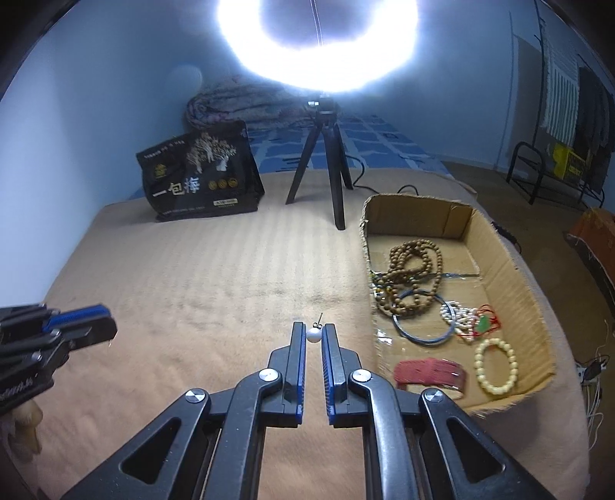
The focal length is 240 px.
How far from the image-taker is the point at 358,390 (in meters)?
0.075

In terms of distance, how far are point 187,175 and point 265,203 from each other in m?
0.163

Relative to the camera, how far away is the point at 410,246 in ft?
0.924

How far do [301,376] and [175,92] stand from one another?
1247mm

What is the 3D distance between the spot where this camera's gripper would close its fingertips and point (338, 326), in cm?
11.1

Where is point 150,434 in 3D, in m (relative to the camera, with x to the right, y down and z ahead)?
(-0.047, 0.049, 0.044)

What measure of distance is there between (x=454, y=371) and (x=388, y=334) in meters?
0.092

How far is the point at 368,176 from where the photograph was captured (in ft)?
1.571

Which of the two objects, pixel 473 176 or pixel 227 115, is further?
pixel 473 176

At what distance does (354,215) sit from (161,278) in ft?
1.048

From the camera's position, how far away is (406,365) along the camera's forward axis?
0.485 ft

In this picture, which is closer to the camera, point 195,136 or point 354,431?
point 354,431

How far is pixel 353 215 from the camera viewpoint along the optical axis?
379 mm

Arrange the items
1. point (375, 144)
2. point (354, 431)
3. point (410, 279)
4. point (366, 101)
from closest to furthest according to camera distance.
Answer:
point (354, 431), point (410, 279), point (375, 144), point (366, 101)

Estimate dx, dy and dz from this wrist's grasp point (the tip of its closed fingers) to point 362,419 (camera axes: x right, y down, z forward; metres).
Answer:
(0.017, 0.015, -0.063)

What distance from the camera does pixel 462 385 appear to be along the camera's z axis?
0.126 m

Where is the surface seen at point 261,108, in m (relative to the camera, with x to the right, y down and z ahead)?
(-0.222, -0.720, 0.883)

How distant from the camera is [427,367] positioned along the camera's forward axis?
135 millimetres

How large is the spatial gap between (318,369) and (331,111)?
334 millimetres

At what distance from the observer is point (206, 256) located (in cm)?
32.6

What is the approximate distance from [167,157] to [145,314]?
287 millimetres

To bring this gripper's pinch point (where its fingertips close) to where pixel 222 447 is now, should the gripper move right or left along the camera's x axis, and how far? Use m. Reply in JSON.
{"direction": "left", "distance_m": 0.025}

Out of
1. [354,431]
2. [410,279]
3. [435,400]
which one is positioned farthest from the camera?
[410,279]

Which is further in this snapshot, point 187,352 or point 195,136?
point 195,136

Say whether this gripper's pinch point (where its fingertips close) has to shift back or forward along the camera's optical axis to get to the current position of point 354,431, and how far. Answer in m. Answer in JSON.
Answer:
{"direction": "forward", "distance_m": 0.030}

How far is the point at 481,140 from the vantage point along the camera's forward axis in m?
1.303

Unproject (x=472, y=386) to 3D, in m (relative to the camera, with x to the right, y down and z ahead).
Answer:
(0.153, 0.112, 0.163)
